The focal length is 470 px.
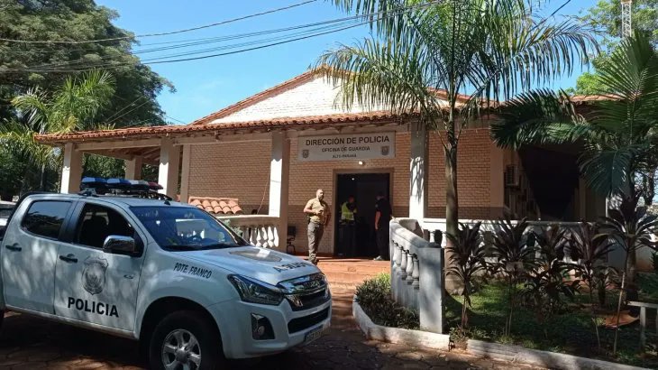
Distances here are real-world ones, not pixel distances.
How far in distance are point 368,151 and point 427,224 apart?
2075 mm

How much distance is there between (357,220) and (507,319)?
7.40m

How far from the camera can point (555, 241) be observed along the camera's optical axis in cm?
511

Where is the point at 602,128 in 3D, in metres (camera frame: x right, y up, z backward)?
(3.57, 0.74, -6.09)

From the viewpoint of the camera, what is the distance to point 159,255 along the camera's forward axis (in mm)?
3971

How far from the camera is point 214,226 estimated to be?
511 centimetres

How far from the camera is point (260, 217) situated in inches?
404

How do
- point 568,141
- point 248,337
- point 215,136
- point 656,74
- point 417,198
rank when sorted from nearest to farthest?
point 248,337
point 656,74
point 568,141
point 417,198
point 215,136

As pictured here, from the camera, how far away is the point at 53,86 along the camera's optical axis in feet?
70.0

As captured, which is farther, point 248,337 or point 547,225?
point 547,225

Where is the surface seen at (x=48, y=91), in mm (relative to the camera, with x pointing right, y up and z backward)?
(-12564, 4175, -20844)

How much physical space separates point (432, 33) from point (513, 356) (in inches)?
187

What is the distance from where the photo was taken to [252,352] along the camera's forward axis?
11.7 ft

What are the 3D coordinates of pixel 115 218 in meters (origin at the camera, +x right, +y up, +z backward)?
(-2.04, -0.32, -4.45)

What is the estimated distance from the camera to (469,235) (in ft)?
17.7

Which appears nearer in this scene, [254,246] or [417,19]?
[254,246]

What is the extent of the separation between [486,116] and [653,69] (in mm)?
3490

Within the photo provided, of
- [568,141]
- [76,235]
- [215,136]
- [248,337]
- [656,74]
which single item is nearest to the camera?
[248,337]

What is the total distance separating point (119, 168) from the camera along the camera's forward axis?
24.0 meters

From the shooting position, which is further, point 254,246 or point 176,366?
point 254,246

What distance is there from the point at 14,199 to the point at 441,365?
32.7 m

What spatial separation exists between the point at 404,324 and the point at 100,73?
58.3ft

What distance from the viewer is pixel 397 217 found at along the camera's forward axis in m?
12.1
